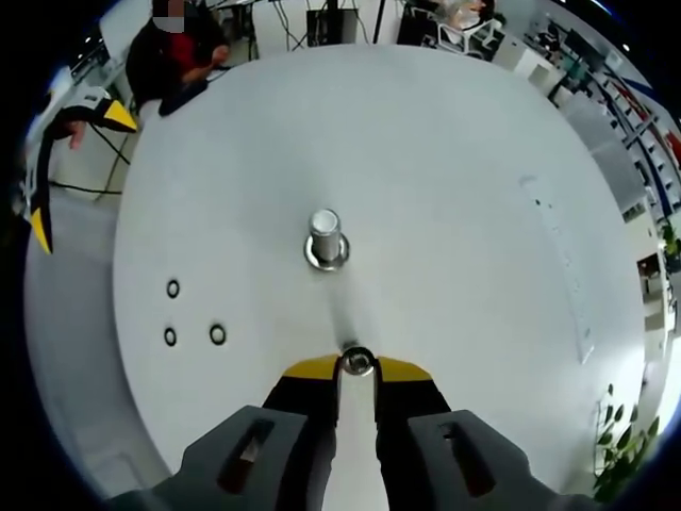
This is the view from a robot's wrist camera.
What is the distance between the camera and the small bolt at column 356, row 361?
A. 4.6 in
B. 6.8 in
A
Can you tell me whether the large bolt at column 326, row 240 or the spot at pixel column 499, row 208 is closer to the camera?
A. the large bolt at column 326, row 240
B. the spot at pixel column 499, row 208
A
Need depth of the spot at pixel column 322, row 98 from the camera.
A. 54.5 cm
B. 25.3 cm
B
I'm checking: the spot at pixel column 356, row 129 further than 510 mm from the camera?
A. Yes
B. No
B
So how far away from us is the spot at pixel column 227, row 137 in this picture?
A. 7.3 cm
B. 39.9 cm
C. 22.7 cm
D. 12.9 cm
C
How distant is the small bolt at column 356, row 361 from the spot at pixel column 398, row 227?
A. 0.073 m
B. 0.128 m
B
